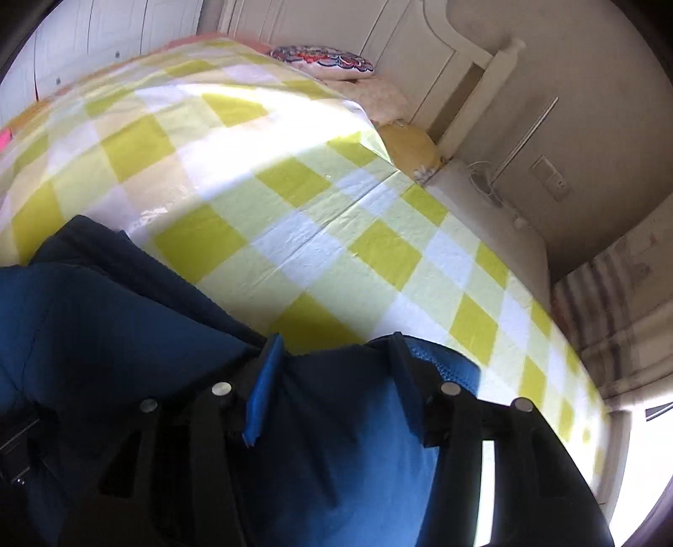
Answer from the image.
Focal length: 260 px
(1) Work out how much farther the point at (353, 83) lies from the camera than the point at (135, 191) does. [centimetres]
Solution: The depth of the point at (353, 83) minus the depth of the point at (135, 191) comes out to 48.5 cm.
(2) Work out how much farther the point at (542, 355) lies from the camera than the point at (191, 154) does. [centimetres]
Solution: The depth of the point at (542, 355) minus the depth of the point at (191, 154) comes out to 5.6 cm.
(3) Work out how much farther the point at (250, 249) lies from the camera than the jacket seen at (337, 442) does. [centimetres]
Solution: The depth of the point at (250, 249) minus the depth of the jacket seen at (337, 442) comes out to 12.3 cm.
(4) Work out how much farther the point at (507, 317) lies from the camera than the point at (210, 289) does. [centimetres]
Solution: The depth of the point at (507, 317) minus the depth of the point at (210, 289) comes out to 9.7 cm.
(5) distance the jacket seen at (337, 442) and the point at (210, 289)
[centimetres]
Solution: The vector from the jacket seen at (337, 442) to the point at (210, 289) has a length of 14.5 cm.
